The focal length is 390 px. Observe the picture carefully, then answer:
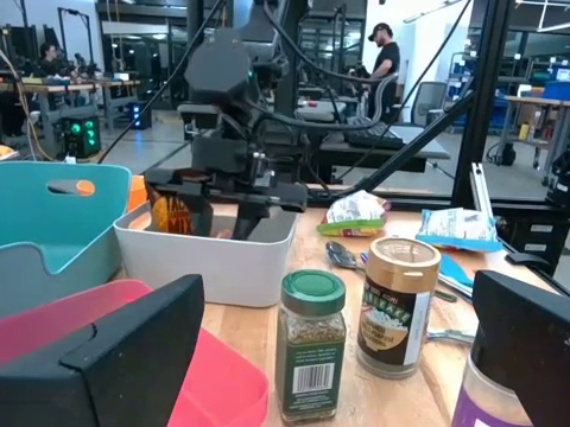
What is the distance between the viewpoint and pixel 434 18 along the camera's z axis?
4.415 metres

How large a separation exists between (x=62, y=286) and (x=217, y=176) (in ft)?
0.589

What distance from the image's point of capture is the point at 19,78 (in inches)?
150.19

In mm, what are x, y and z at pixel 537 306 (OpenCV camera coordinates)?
(54, 20, 79)

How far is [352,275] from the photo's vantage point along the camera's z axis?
0.498 meters

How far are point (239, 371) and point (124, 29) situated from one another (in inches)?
216.36

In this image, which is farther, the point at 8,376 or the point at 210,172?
the point at 210,172

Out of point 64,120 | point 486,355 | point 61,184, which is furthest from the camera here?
point 64,120

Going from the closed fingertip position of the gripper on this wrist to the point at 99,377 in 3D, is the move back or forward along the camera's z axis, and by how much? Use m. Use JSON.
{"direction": "back", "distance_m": 0.046}

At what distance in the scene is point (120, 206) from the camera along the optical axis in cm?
51.8

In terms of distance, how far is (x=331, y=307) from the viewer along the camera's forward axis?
249 mm

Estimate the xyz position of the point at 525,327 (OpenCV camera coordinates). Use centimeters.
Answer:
(5.3, 2.5, 8.3)

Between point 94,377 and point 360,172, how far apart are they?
1.061m

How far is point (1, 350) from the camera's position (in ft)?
0.913

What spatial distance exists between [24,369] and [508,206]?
2.816 feet

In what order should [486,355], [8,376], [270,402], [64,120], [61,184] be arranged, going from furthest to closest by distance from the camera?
[64,120]
[61,184]
[270,402]
[486,355]
[8,376]

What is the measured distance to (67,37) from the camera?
4695 mm

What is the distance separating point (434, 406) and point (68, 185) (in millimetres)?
495

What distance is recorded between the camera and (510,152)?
4725mm

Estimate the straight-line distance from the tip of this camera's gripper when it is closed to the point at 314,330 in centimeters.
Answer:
15.4

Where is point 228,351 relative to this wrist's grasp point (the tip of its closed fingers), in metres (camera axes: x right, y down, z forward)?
(-0.052, 0.072, 0.147)

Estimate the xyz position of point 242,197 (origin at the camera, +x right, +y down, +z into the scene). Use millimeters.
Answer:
(-45, -17, 421)

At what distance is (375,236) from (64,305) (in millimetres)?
455

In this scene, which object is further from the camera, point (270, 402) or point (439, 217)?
point (439, 217)

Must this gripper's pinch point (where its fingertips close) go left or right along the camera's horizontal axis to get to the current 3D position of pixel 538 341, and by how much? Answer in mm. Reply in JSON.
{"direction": "right", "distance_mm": 39}

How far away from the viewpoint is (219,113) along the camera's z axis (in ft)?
1.315

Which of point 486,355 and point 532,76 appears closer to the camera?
point 486,355
